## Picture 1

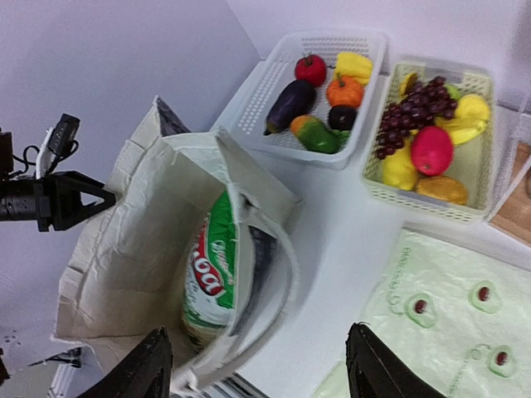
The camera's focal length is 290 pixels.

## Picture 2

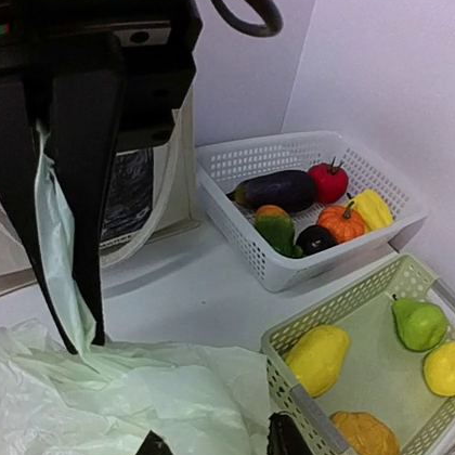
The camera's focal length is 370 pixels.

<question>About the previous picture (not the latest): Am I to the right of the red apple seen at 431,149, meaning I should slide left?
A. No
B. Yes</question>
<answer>A</answer>
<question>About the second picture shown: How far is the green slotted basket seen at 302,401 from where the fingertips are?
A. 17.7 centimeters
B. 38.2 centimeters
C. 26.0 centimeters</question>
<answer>C</answer>
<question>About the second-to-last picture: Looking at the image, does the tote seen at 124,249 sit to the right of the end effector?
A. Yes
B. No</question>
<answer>B</answer>
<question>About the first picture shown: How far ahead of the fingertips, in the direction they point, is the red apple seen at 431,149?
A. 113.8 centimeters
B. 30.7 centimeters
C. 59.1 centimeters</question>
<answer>B</answer>
